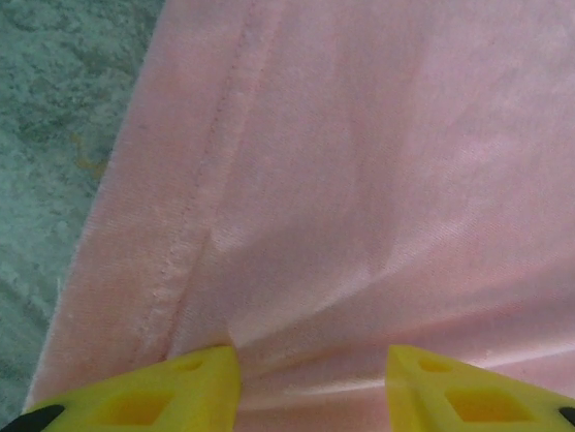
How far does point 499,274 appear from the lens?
11.2 centimetres

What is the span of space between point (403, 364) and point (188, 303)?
0.05 meters

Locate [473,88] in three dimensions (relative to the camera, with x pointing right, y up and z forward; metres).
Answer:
(0.049, 0.034, 0.105)

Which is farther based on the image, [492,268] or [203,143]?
[492,268]

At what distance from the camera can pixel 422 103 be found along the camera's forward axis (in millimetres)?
101

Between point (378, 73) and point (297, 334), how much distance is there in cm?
6.6

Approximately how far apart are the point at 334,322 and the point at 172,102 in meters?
0.06

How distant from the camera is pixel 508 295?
11.3 cm

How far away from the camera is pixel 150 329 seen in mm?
89

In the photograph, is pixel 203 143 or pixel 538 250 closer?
pixel 203 143

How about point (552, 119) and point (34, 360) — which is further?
point (552, 119)

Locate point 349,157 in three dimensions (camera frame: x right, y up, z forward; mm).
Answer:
(15, 14, 97)

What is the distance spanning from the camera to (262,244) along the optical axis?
94 millimetres

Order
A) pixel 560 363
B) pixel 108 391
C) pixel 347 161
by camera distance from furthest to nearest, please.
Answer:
1. pixel 560 363
2. pixel 347 161
3. pixel 108 391

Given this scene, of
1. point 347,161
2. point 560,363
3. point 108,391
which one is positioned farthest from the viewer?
point 560,363

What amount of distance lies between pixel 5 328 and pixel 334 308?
7.0 cm

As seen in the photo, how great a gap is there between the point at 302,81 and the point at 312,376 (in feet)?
0.23

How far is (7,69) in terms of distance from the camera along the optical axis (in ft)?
0.26

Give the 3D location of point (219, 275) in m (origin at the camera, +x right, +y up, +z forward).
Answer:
(-0.015, -0.013, 0.092)

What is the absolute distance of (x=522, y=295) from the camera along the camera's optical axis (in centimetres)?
11.5

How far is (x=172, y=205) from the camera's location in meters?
0.09

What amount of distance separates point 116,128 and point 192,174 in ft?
0.06

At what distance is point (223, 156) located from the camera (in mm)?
90
